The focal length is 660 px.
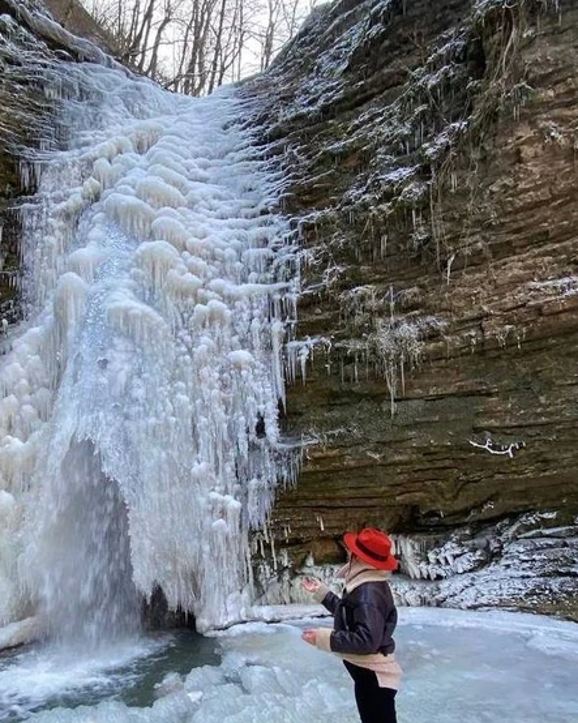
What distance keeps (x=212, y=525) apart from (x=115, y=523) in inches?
32.9

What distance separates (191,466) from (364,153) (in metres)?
3.35

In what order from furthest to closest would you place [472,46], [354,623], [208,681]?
[472,46] > [208,681] > [354,623]

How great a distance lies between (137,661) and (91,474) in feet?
5.35

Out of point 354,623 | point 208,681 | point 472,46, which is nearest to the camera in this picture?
point 354,623

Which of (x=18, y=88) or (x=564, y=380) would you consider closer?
(x=564, y=380)

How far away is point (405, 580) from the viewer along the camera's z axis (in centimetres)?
533

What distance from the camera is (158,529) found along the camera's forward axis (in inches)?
210

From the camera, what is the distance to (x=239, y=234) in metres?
6.65

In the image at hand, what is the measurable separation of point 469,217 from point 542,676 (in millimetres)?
3448

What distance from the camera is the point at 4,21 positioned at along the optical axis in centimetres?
744

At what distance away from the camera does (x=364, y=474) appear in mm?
5584

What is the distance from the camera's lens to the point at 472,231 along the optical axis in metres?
5.58

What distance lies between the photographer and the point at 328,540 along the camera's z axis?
18.5 ft

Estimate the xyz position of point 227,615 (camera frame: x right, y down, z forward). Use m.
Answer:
(-0.50, 2.11, 5.28)

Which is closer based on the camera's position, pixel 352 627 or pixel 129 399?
pixel 352 627

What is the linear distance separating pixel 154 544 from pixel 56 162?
418 centimetres

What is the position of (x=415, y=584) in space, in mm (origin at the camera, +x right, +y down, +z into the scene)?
(1010, 1792, 5279)

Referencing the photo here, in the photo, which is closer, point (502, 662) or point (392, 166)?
point (502, 662)

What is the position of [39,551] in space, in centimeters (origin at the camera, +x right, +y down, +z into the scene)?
(-204, 156, 512)

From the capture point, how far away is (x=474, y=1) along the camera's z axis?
21.6 feet

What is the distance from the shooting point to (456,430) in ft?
17.7

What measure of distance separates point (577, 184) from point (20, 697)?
5.17 m
